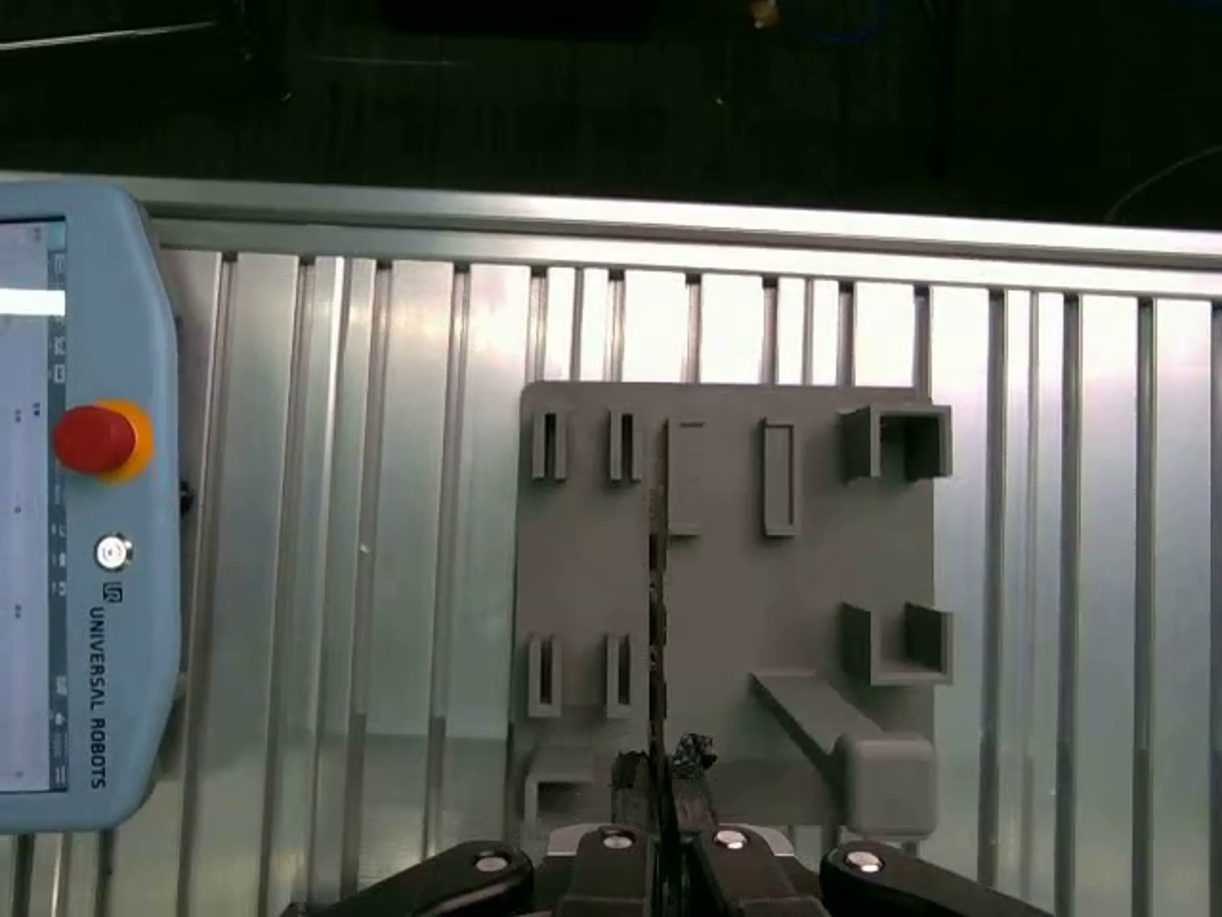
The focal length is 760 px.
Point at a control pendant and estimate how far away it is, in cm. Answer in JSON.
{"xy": [86, 633], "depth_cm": 33.2}
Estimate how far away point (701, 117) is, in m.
1.21
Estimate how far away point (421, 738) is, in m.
0.37
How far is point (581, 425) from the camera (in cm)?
37.5
